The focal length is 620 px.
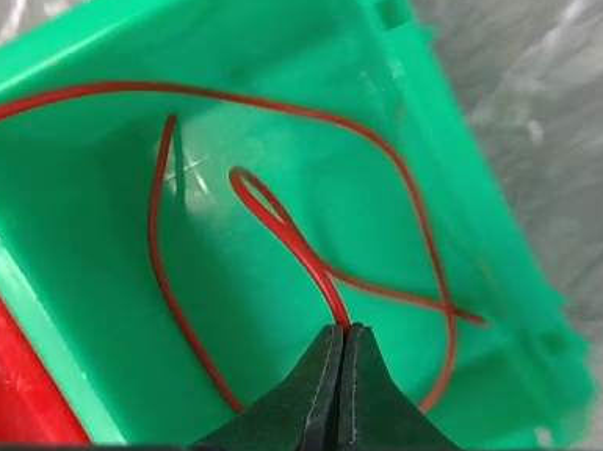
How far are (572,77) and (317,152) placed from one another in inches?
3.74

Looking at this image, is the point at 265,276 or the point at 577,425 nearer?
the point at 577,425

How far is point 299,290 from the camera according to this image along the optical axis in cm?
22.9

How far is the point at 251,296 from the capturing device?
232 millimetres

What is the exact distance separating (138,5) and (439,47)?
0.364 ft

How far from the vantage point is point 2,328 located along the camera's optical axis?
161 mm

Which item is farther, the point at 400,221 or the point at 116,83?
the point at 400,221

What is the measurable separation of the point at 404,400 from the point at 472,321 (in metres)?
0.138

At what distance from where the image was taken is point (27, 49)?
151 mm

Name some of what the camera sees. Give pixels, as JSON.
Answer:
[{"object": "red wire", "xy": [295, 245]}]

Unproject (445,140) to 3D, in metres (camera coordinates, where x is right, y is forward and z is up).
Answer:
(0.034, 0.145, 0.020)

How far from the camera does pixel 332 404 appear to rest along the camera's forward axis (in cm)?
9.3

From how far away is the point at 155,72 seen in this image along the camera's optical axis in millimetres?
184

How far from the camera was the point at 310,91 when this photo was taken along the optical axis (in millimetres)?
221

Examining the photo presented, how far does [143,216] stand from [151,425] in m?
0.087

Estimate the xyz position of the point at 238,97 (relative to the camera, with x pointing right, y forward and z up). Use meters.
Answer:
(-0.021, 0.222, 0.044)

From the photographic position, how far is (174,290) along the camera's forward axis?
234mm

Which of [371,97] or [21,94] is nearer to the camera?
[21,94]
